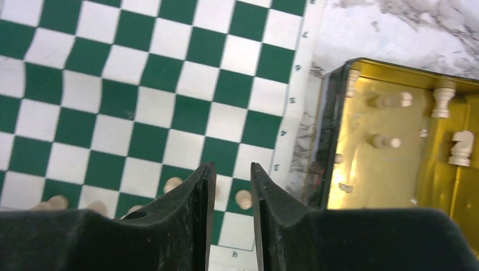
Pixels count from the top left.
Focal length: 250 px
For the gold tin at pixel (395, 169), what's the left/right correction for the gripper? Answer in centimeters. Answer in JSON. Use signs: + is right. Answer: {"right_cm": 17.7}
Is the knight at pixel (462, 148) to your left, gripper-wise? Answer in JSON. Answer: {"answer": false}
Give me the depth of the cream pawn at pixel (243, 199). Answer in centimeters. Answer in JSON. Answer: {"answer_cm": 25.1}
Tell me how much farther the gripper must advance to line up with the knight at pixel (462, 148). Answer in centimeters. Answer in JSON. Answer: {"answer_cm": 7.4}
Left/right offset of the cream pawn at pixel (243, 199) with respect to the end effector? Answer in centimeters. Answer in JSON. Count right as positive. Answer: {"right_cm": 0.8}
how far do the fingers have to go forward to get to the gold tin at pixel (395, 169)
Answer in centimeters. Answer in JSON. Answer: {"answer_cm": 6.3}
